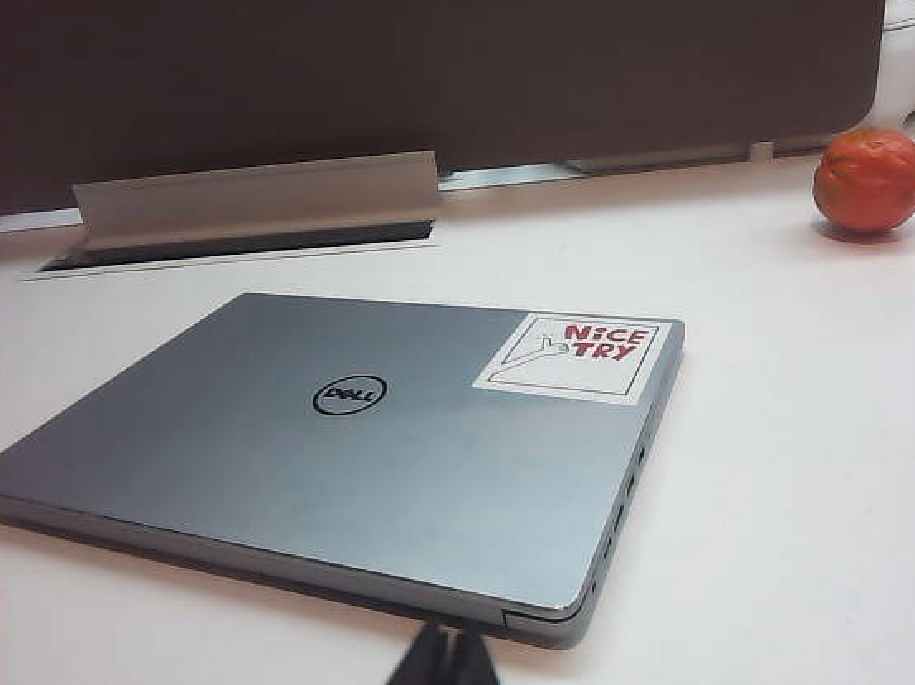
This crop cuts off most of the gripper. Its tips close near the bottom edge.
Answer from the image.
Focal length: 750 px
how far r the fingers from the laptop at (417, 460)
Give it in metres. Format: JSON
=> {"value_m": 0.257}
